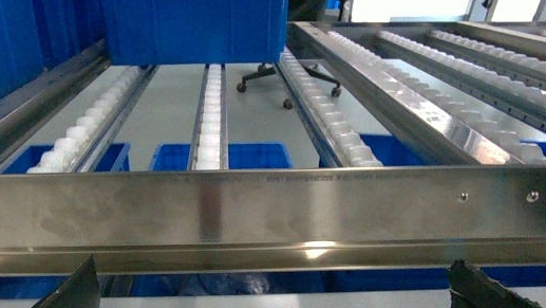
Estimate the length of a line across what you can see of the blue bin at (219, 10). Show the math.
True size ≈ 31.3 cm
Opposite edges: (105, 13), (286, 9)
Size in the image = √((286 - 105)² + (13 - 9)²) = 181 px
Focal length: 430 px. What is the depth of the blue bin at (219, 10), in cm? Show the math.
Distance = focal length · true size / size in the image = 430 · 31.3 / 181 = 74.4 cm
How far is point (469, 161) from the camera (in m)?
0.347
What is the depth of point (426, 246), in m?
0.350
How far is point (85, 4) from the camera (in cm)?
80.4
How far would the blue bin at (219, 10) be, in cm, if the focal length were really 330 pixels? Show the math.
Distance = focal length · true size / size in the image = 330 · 31.3 / 181 = 57.1 cm
